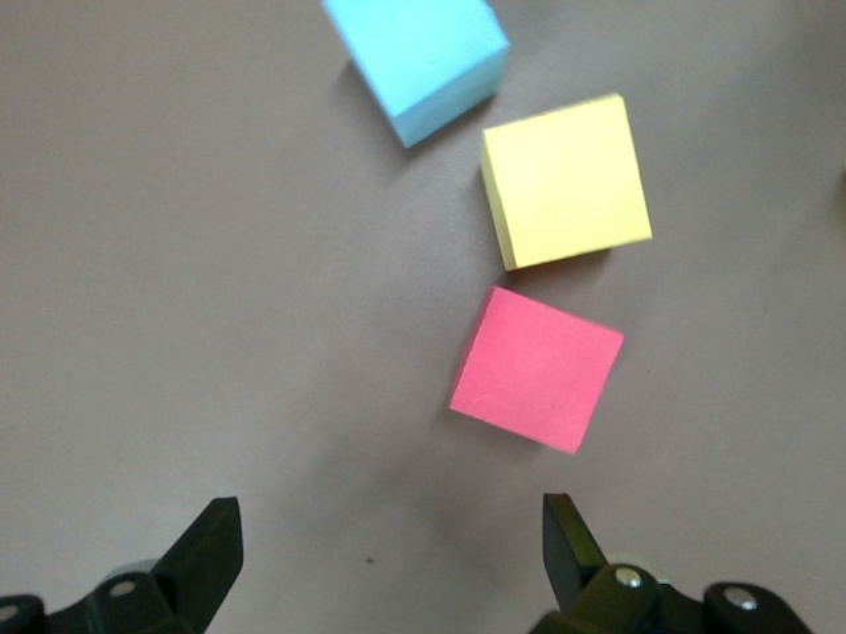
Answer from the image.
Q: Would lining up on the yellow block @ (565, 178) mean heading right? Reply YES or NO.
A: YES.
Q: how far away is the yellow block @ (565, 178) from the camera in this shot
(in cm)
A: 22.2
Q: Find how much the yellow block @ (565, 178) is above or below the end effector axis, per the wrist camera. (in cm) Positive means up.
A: 11.3
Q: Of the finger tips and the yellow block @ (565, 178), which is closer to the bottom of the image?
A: The finger tips.
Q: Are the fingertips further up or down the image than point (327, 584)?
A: Up.
